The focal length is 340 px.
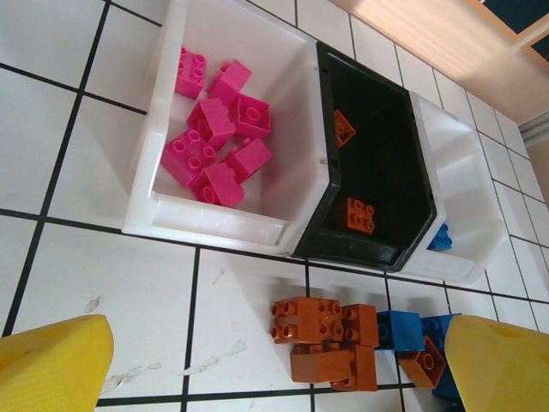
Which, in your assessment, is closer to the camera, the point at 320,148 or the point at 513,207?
the point at 320,148

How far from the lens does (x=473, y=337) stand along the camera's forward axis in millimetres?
83

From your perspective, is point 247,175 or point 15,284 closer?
point 15,284

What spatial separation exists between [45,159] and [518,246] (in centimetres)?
62.8

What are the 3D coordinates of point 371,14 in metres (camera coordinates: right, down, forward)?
(0.153, -0.299, 0.519)

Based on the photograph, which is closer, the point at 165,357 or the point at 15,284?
the point at 15,284

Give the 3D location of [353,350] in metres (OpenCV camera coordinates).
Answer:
(0.061, 0.108, 0.256)

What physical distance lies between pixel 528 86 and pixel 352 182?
1.810 feet

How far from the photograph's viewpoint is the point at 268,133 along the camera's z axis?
307mm

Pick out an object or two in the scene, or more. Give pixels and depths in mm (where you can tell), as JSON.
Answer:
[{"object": "blue lego", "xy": [439, 239]}, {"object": "black bin", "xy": [386, 129], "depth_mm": 350}]

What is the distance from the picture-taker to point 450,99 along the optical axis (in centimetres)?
59.7

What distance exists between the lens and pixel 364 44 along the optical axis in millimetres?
502

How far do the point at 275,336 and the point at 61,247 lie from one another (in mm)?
155

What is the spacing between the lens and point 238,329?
24.5cm

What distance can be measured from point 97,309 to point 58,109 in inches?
5.49

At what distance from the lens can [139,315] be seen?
21.4cm

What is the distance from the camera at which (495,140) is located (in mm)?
640

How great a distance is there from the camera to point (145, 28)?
29.8 cm
